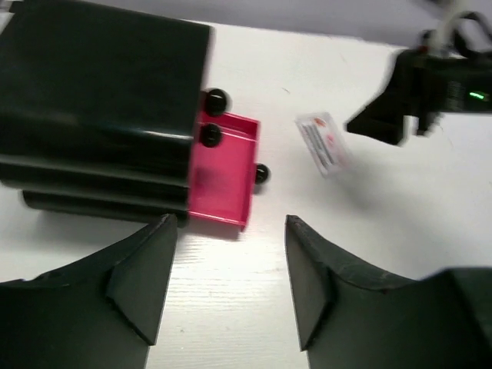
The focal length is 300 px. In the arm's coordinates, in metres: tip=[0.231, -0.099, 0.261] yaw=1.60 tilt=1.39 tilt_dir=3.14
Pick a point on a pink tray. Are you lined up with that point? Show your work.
Pink tray: pixel (224, 168)
Spot straight below the gripper: (194, 298)
Offset right in the image ≈ 0.029 m
Offset up in the image ≈ 0.181 m
Image right, in the arm's axes = (cos(yaw), sin(yaw)) = (cos(1.60), sin(1.60)) = (-0.029, 1.000)
Image up, in the arm's axes = (-sin(yaw), cos(yaw)) = (-1.000, -0.029)
Move = offset right × image right + offset up × image up = 0.029 × (-0.029, 1.000) + 0.181 × (-1.000, -0.029) = (-0.182, 0.024) m
Goal = tip + move = (0.231, -0.099) + (-0.182, 0.024) = (0.049, -0.075) m
Distance to move = √((-0.182)² + 0.024²) = 0.184 m
Lined up (within 0.02 m)? 0.184 ≥ 0.02, so no
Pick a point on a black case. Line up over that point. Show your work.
Black case: pixel (101, 99)
Spot straight below the gripper: (194, 298)
Offset right in the image ≈ -0.102 m
Offset up in the image ≈ 0.130 m
Image right, in the arm's axes = (cos(yaw), sin(yaw)) = (cos(1.60), sin(1.60)) = (-0.029, 1.000)
Image up, in the arm's axes = (-sin(yaw), cos(yaw)) = (-1.000, -0.029)
Move = offset right × image right + offset up × image up = -0.102 × (-0.029, 1.000) + 0.130 × (-1.000, -0.029) = (-0.127, -0.106) m
Goal = tip + move = (0.231, -0.099) + (-0.127, -0.106) = (0.104, -0.205) m
Distance to move = √((-0.127)² + (-0.106)²) = 0.165 m
Lined up to begin with (within 0.02 m)? 0.165 ≥ 0.02, so no
